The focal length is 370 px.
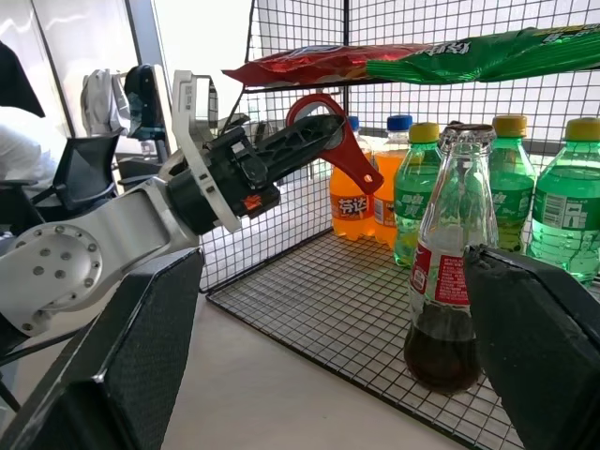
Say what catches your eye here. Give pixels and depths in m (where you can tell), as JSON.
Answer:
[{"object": "glass bottle", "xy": [448, 291]}, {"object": "red bottle opener", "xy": [335, 142], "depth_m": 0.266}]

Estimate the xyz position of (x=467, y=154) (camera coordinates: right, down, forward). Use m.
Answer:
(0.100, -0.040, 0.214)

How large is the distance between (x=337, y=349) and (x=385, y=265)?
0.484ft

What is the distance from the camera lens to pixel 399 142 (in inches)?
16.51

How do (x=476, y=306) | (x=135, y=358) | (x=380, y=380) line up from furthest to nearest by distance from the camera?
(x=380, y=380), (x=476, y=306), (x=135, y=358)

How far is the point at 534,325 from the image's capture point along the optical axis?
0.068 m

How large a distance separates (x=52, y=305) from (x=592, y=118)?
415 millimetres

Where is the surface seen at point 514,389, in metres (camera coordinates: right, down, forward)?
(0.045, 0.034, 0.074)

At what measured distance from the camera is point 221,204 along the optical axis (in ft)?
0.784

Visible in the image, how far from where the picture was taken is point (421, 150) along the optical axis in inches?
14.16

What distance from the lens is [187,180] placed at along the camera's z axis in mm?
246

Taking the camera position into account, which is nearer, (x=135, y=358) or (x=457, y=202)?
(x=135, y=358)

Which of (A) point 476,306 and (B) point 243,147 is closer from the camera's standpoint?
(A) point 476,306

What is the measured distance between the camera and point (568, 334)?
6.1 centimetres

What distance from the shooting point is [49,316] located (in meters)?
0.230

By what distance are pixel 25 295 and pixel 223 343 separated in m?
0.160

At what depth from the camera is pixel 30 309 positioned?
21.5 cm

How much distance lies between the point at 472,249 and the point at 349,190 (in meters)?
0.372
